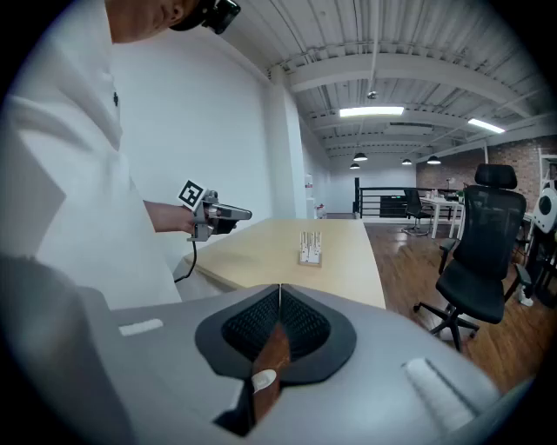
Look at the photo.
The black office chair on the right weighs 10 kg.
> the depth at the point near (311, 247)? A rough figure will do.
53 cm
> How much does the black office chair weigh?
10 kg
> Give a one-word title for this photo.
Workspace
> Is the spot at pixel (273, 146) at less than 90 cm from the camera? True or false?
False
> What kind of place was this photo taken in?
An open office or workshop
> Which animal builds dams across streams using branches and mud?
The beaver
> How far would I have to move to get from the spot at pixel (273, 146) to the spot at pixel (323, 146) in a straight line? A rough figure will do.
398 cm
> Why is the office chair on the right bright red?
The office chair on the right is black, not bright red.
